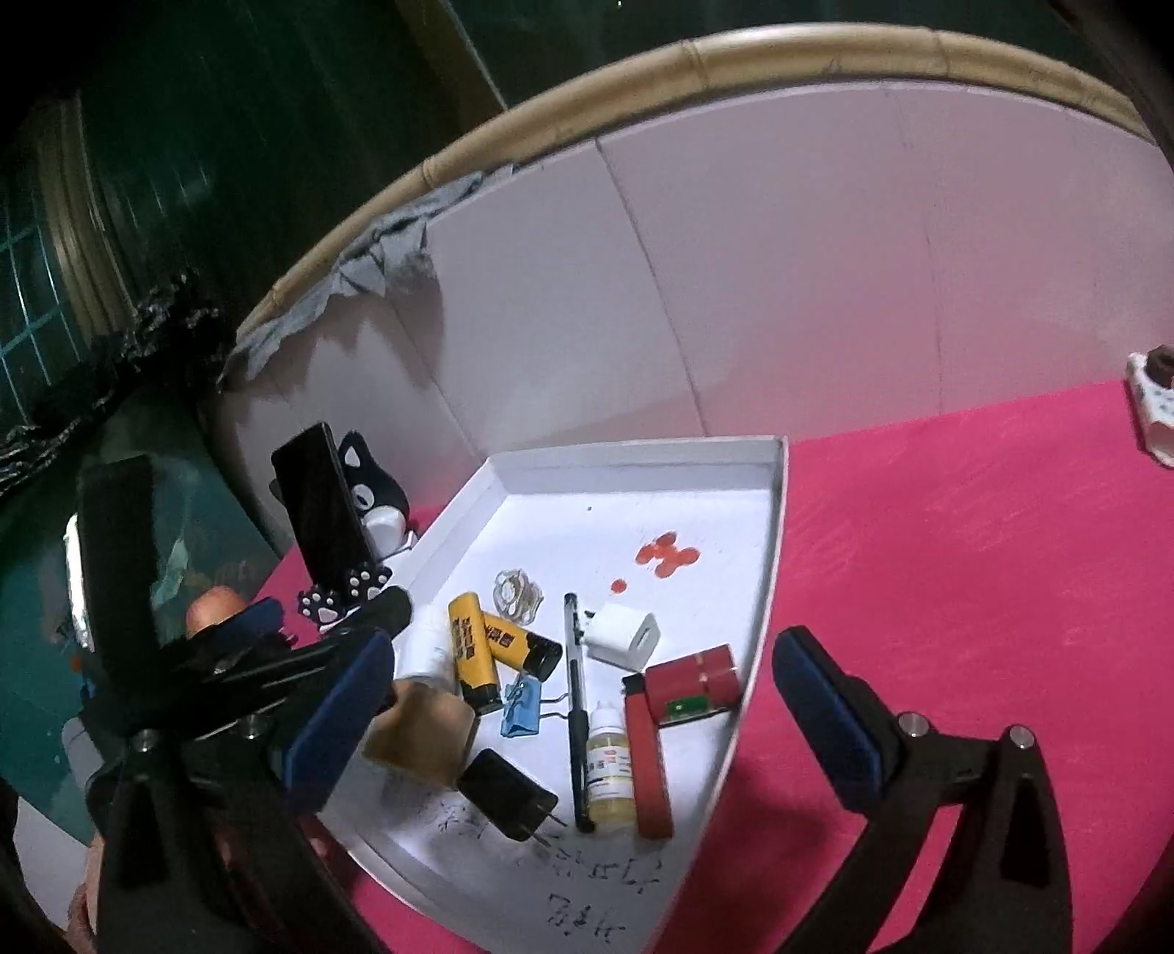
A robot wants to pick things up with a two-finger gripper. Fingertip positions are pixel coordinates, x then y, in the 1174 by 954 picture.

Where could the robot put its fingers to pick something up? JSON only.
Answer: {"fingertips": [[480, 834], [542, 759]]}

